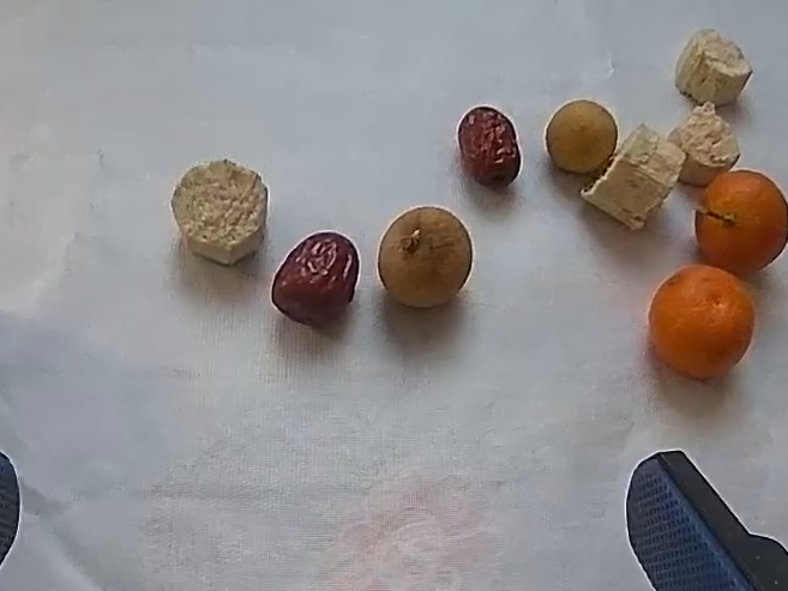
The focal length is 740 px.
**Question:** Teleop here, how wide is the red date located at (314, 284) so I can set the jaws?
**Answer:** around 2.1 cm

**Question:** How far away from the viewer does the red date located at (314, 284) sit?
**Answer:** around 19.6 cm

